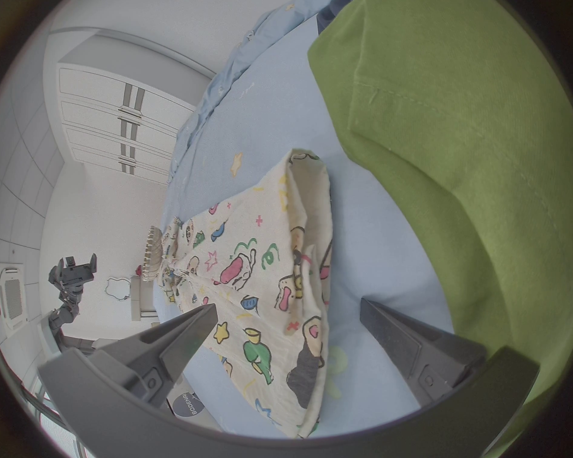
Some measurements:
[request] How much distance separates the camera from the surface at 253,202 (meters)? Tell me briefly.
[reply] The surface at 253,202 sits 0.114 m from the camera.
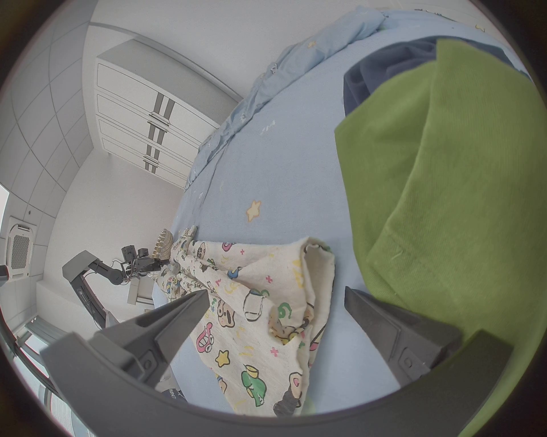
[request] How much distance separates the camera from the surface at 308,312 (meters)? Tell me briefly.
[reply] The surface at 308,312 sits 0.091 m from the camera.
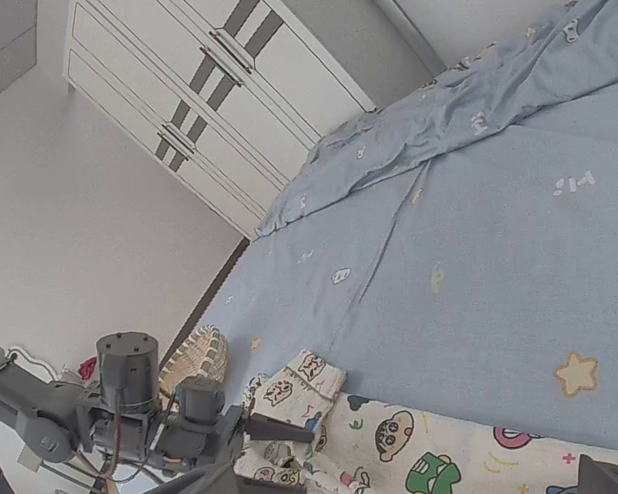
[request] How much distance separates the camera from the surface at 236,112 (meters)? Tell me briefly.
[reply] The surface at 236,112 sits 1.765 m from the camera.
